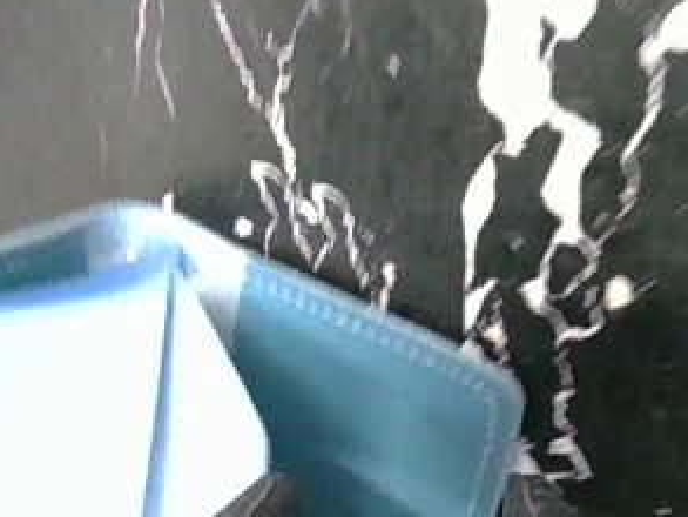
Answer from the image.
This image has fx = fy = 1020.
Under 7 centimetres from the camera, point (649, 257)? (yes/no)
no
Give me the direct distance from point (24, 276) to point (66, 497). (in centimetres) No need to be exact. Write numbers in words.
four centimetres
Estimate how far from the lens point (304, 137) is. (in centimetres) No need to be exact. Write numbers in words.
eighteen centimetres
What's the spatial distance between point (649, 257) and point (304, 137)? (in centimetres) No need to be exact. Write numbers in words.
six centimetres
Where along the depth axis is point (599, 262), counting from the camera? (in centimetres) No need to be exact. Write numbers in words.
sixteen centimetres
